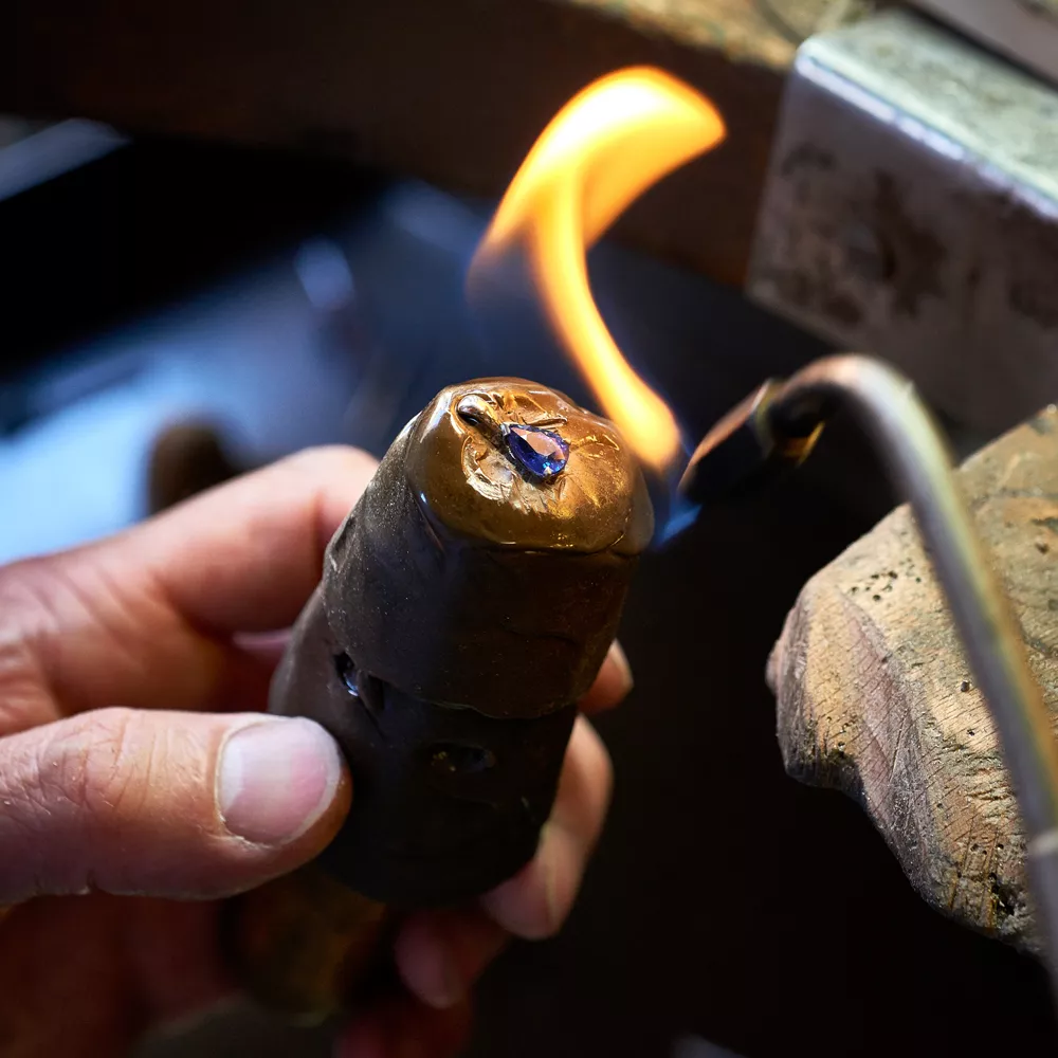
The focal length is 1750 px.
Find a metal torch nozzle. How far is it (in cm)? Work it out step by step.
Location: (748, 447)
Endpoints: (680, 492), (818, 415)
Size in pixels = √((818 - 680)² + (492 - 415)²) = 158 px
True size ≈ 2.2 cm
Distance = focal length × true size / size in pixels = 1750 × 2.2 / 158 = 24.4 cm
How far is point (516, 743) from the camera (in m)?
0.23
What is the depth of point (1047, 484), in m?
0.25
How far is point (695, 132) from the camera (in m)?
0.29
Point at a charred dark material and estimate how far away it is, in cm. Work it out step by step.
Location: (467, 633)
Endpoints: (390, 899), (539, 387)
Size in pixels = √((539 - 390)² + (899 - 387)²) = 533 px
True size ≈ 6.7 cm
Distance = focal length × true size / size in pixels = 1750 × 6.7 / 533 = 22.0 cm
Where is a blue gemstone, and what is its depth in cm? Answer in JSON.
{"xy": [535, 450], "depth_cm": 21.1}
